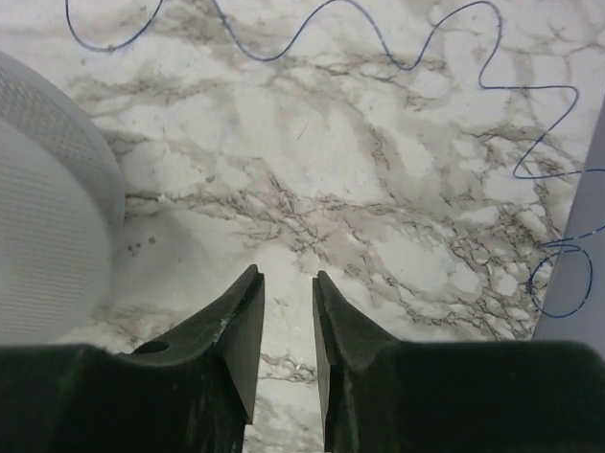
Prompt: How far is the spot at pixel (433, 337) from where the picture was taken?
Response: 356 mm

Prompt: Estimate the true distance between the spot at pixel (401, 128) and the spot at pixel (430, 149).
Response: 34 mm

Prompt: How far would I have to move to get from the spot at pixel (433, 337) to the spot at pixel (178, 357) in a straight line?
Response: 334 mm

